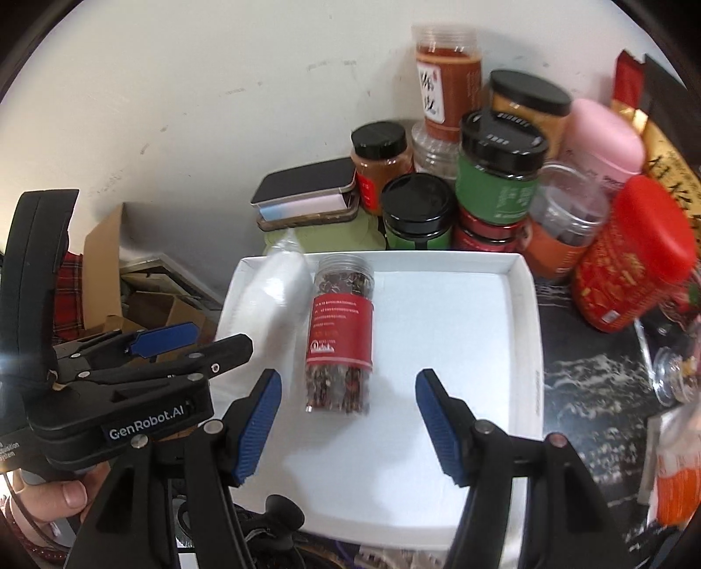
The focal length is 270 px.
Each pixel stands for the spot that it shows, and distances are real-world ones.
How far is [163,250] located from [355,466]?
66.3cm

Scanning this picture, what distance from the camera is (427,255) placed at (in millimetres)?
252

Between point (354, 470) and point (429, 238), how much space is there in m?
0.229

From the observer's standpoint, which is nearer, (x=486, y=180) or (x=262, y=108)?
(x=486, y=180)

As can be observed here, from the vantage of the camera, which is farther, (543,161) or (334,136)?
(334,136)

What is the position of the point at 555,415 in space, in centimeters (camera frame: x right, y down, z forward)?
(20.2, 10.9, 18.7)

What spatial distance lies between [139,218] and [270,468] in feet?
1.885

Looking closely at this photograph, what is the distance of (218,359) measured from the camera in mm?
132

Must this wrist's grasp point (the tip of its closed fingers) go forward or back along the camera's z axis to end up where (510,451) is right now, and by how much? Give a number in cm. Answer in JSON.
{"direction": "back", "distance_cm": 7.0}

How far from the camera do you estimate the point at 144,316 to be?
0.518m

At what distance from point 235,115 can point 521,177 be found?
0.322 metres

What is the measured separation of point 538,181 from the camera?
15.6 cm

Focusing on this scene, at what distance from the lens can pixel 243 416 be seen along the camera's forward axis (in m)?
0.081

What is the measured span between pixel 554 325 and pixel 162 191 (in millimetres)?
626

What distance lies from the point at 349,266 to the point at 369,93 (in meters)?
0.197

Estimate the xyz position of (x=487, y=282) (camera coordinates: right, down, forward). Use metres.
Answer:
(0.148, -0.022, 0.257)

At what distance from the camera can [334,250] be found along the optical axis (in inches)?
12.81

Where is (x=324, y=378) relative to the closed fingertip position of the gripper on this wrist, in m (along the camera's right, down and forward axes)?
(-0.019, 0.023, 0.077)

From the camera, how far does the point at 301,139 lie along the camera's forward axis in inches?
11.56

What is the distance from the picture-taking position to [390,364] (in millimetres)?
249

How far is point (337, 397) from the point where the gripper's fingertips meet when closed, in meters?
0.076

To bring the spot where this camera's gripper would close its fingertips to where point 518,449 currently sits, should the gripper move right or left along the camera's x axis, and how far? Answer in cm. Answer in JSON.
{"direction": "right", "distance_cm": 5.3}

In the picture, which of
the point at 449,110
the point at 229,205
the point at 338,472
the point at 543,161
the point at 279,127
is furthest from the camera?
the point at 229,205

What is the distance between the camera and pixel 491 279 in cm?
25.7

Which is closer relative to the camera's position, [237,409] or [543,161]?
[237,409]

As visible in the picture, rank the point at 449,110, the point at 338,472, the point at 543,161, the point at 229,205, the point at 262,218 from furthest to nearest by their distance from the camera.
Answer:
the point at 229,205 > the point at 262,218 > the point at 338,472 > the point at 449,110 > the point at 543,161

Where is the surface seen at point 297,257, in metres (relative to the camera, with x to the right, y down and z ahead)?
(-0.046, -0.041, 0.241)
